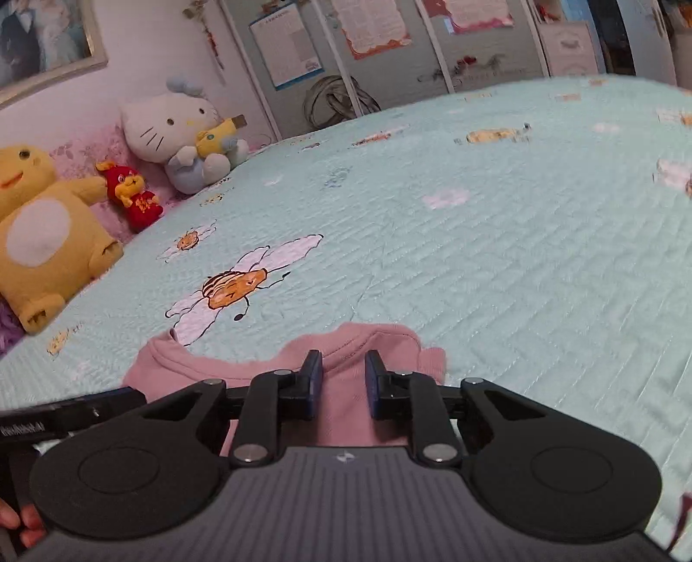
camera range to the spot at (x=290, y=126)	234.0 cm
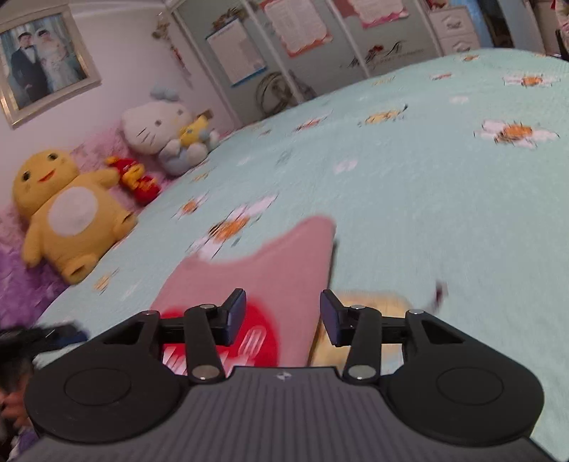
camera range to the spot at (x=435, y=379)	5.0 cm
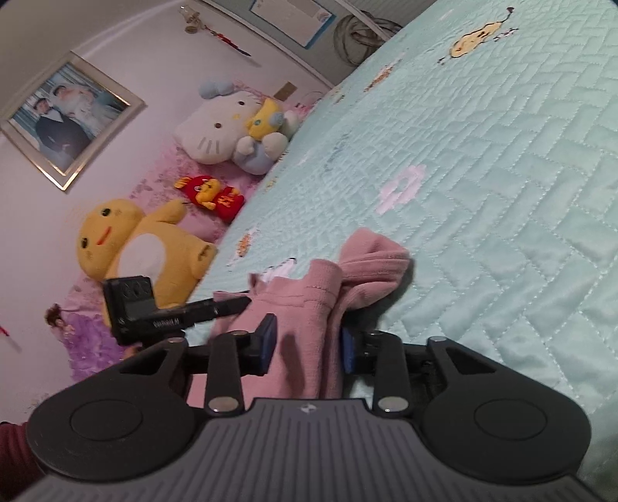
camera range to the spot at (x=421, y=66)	34.2 cm
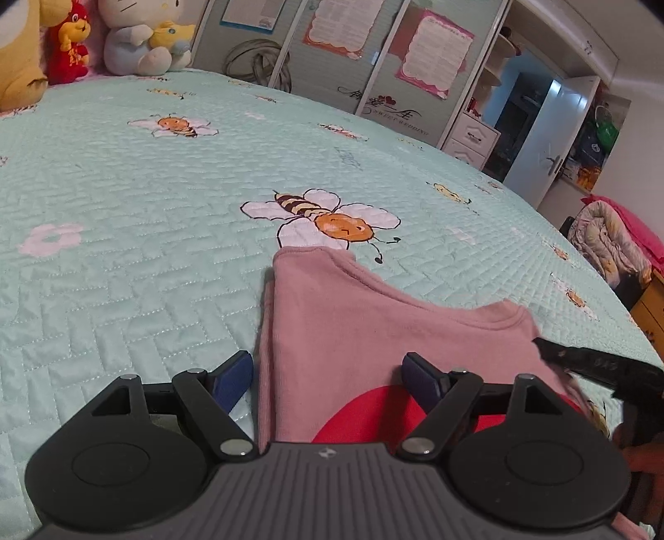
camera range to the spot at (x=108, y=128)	32.6 cm
